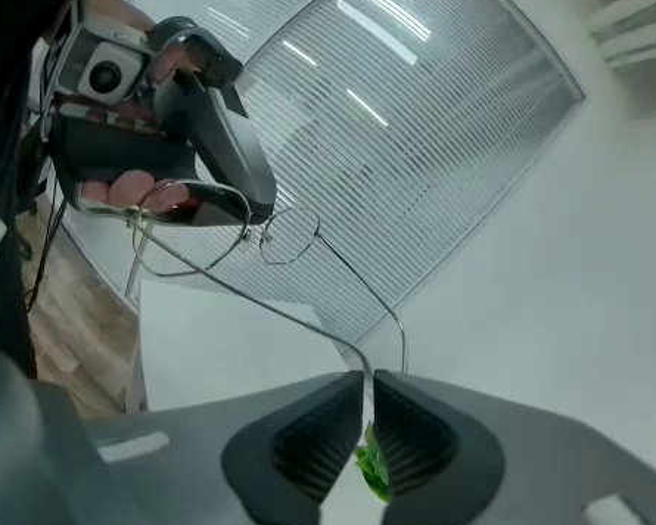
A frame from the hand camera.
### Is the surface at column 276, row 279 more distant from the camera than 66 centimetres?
Yes.

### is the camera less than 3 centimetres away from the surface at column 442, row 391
No.

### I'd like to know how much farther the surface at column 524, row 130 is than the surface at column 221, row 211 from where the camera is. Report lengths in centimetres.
42.9 centimetres.

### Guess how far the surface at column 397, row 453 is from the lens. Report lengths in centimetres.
7.7 centimetres.

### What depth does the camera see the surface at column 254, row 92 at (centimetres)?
60.9 centimetres.

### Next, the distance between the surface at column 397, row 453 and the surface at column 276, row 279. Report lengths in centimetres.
77.9 centimetres.

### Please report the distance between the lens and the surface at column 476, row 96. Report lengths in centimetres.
54.1 centimetres.

